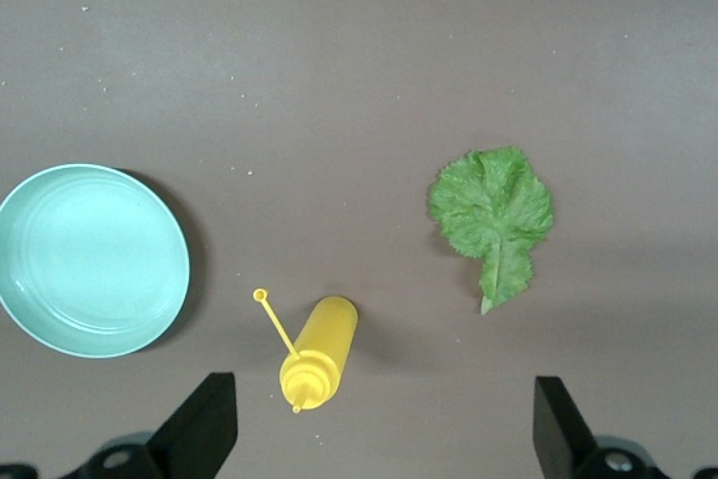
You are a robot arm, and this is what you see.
- In the camera's image, would moving the yellow squeeze bottle at [313, 365] straight to the left head it toward the lettuce leaf? Return JSON.
- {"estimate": "no"}
- Viewing this image upside down (turned, not mirrored), which side of the lettuce leaf is the yellow squeeze bottle at [313, 365] on, left or right? Return JSON.
- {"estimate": "right"}
